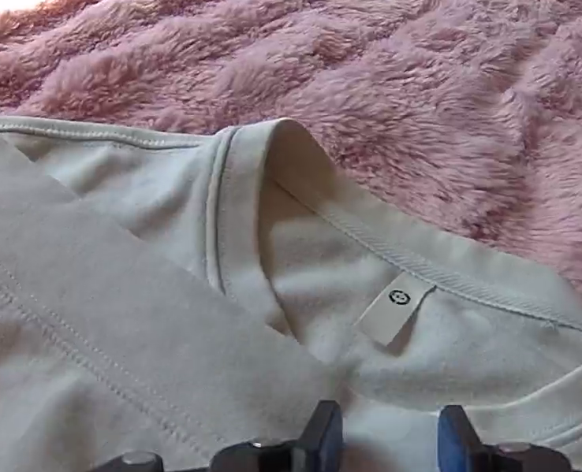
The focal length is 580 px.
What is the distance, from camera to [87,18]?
14.15 inches

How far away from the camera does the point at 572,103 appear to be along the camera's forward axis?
342 millimetres

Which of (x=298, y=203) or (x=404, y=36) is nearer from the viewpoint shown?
(x=298, y=203)

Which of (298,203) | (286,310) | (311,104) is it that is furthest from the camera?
(311,104)

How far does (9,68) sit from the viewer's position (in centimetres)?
30.8

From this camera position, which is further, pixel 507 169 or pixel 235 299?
pixel 507 169

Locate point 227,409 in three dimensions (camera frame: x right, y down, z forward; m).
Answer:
(-0.019, 0.049, 0.165)

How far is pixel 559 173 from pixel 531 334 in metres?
0.12

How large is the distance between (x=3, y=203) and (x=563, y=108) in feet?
1.02

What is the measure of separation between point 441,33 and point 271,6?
4.71 inches

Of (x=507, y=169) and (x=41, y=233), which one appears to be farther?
(x=507, y=169)

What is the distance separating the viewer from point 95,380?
169mm

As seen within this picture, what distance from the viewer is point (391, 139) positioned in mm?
280

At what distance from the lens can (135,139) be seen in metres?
0.26

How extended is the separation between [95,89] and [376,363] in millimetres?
207

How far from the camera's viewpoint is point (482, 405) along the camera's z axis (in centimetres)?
17.1

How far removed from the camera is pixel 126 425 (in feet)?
0.52

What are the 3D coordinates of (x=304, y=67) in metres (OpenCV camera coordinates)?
(0.006, -0.094, 0.324)

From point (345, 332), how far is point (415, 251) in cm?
5.1

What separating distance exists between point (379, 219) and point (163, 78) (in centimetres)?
14.9

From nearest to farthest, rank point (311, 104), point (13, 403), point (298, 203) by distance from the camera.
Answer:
point (13, 403) → point (298, 203) → point (311, 104)

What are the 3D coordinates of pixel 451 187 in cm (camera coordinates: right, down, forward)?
(7.0, -2.2, 25.6)

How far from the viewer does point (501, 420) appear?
6.60 inches
